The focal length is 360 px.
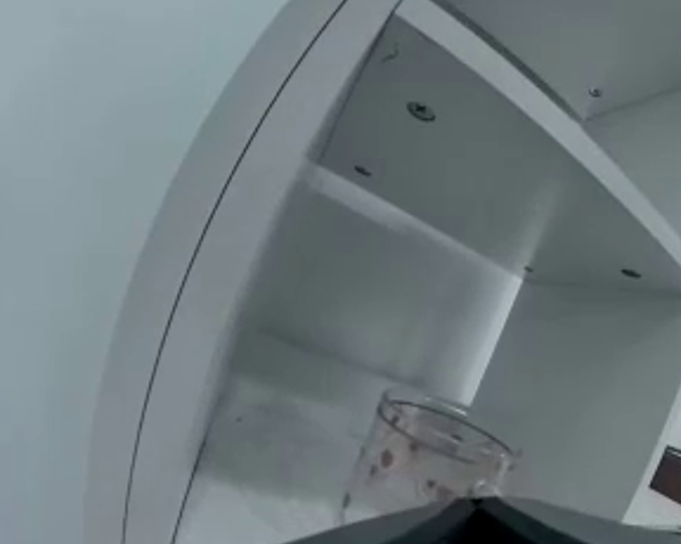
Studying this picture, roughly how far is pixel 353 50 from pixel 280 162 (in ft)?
0.15

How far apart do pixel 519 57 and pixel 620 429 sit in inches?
16.73

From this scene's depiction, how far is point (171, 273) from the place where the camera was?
113 mm

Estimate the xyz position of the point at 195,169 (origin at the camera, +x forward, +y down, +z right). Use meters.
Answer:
(0.113, -0.031, -0.045)

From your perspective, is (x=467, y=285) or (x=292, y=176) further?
(x=467, y=285)

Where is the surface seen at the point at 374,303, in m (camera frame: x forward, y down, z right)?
(0.378, 0.033, 0.035)

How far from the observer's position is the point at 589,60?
1.004 feet

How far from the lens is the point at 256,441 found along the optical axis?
0.922 feet

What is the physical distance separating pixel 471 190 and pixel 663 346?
0.18m

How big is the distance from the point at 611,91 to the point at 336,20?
1.269ft

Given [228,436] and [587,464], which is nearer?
[587,464]

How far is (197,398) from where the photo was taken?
116 millimetres

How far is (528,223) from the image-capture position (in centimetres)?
23.1

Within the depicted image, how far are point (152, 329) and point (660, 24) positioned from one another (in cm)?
42.7

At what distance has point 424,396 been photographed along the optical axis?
377mm

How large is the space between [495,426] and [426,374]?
99 millimetres

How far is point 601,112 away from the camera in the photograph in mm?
356

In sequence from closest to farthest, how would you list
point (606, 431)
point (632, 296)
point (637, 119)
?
point (606, 431) → point (632, 296) → point (637, 119)

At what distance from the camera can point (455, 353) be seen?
391mm

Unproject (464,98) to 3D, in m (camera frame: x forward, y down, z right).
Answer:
(0.142, -0.076, 0.048)

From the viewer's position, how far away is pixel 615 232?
16.8cm

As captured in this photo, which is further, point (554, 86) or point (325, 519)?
point (554, 86)

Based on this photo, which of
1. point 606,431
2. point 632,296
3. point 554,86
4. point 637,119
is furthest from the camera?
point 554,86
